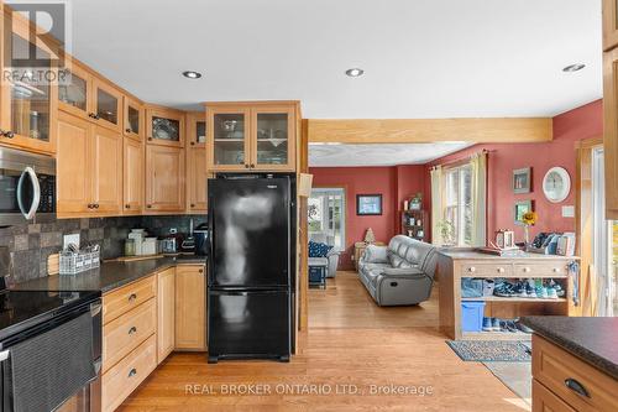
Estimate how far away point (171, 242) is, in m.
3.47
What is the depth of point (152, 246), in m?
3.33
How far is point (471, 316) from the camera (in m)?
3.58
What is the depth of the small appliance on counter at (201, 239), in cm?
338.9
